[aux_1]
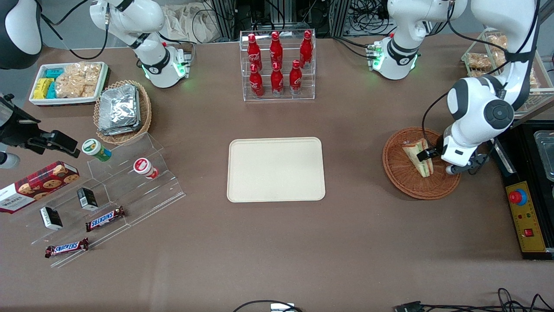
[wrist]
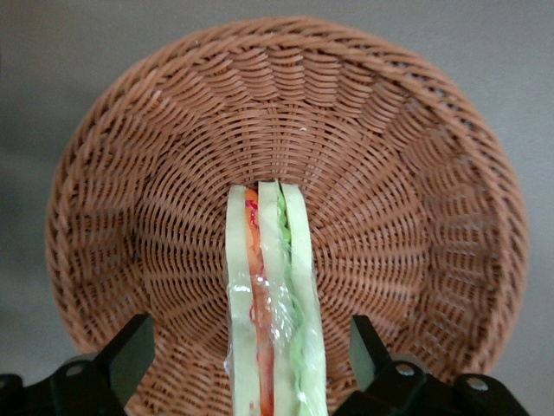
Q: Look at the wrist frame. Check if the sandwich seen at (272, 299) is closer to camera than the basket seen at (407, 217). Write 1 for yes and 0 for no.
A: 1
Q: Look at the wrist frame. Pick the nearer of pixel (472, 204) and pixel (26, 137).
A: Pixel (472, 204).
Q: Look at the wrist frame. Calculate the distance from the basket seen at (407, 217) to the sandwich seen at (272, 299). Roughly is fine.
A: Approximately 5 inches.
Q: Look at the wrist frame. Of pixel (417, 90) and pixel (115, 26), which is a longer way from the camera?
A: Pixel (115, 26).
